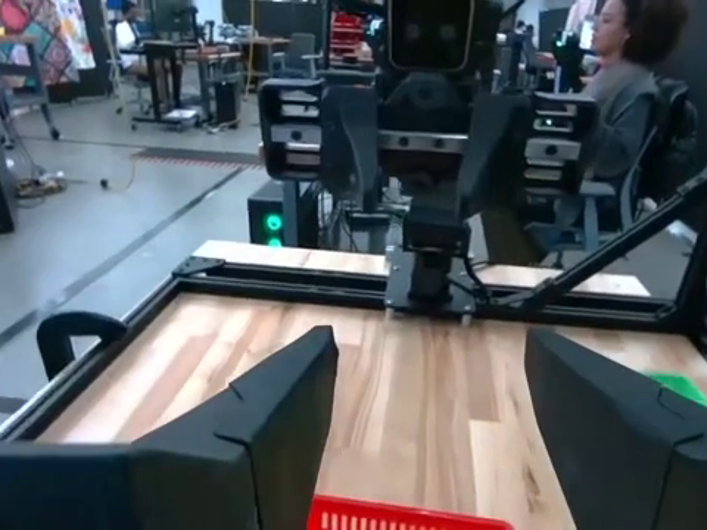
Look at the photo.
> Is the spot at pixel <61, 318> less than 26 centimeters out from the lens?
no
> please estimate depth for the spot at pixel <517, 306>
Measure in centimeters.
65.4 centimeters
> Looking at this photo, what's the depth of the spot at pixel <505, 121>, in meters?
0.233 meters
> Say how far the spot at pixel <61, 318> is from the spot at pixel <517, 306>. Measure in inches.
22.6 inches
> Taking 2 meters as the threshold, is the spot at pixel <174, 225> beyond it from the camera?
yes
